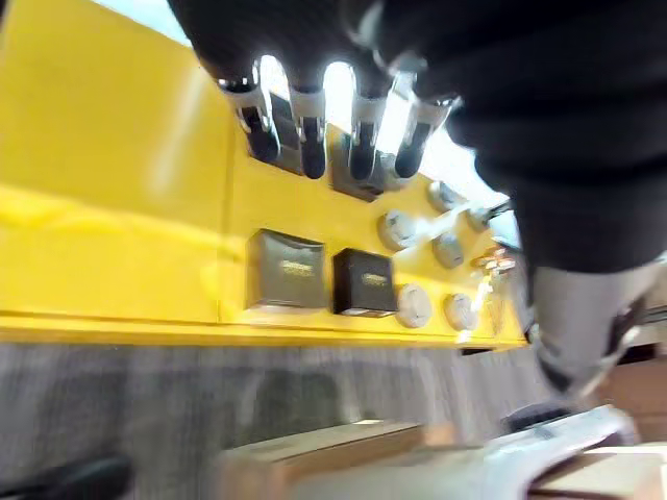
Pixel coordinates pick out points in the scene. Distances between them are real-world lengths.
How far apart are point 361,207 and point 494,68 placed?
54.9 centimetres

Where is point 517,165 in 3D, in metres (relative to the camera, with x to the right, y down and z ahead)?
(0.047, -0.029, 0.087)

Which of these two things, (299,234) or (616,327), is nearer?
(616,327)

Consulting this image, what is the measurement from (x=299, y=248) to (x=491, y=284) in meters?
0.613

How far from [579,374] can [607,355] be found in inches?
1.48

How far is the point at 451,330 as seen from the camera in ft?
2.280

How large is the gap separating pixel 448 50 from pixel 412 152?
0.120 meters

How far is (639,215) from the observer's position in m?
0.108

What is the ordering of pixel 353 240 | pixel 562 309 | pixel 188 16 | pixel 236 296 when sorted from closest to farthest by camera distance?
1. pixel 188 16
2. pixel 562 309
3. pixel 236 296
4. pixel 353 240

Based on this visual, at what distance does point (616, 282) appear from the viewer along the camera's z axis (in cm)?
15.4

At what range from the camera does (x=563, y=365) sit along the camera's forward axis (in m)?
0.251

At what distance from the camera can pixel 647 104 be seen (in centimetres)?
7.0

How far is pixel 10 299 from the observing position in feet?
0.913

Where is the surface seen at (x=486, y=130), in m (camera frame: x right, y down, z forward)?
(0.035, -0.034, 0.079)

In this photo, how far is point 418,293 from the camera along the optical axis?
0.630 m

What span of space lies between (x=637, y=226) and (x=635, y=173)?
1.07 inches

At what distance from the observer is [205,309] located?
379 mm

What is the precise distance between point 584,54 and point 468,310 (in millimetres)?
733

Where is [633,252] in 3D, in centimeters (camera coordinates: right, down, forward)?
(11.0, -0.8, 12.3)

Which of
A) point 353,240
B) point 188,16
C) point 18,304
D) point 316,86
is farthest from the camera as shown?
point 353,240

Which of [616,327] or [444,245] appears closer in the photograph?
[616,327]

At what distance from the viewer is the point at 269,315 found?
0.428m
